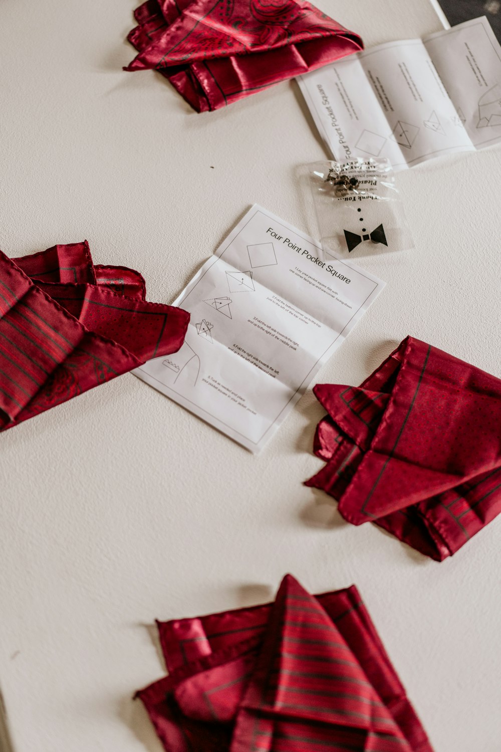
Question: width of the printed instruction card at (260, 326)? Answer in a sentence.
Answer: In reality, the printed instruction card at (260, 326) is 14.6 cm wide.

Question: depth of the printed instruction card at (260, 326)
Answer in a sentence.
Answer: The z-distance from the camera to the printed instruction card at (260, 326) is 70.0 cm.

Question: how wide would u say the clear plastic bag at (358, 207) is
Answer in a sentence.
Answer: Edge to edge, the clear plastic bag at (358, 207) spans 9.4 cm.

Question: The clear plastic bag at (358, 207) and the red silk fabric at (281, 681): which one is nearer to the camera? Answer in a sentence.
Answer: Between the clear plastic bag at (358, 207) and the red silk fabric at (281, 681), the one that comes first in depth is the red silk fabric.

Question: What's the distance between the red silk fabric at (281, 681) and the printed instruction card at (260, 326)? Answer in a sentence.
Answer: As the crow flies, the red silk fabric at (281, 681) to the printed instruction card at (260, 326) is 31.0 cm.

